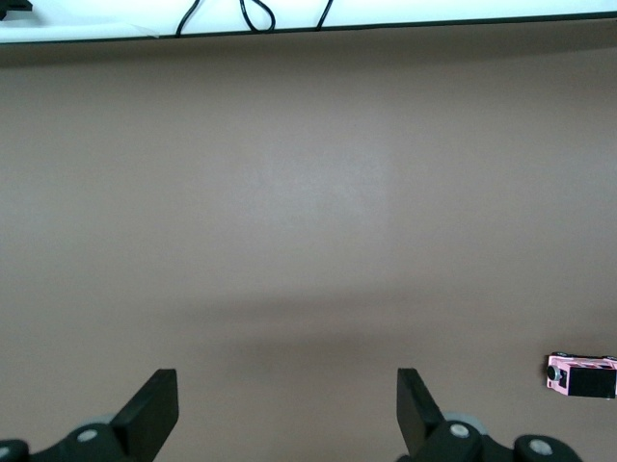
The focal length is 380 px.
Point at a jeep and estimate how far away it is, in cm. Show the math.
Position in the image: (581, 375)
Edges: (580, 396), (583, 357)
Span in pixels = √((583 − 580)² + (396 − 357)²) = 39 px
True span ≈ 5.6 cm
Depth = focal length × true span ÷ span in pixels = 380 × 5.6 ÷ 39 = 54.6 cm
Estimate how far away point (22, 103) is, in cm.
57.9
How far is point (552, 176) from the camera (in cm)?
58.5
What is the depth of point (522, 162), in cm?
58.5
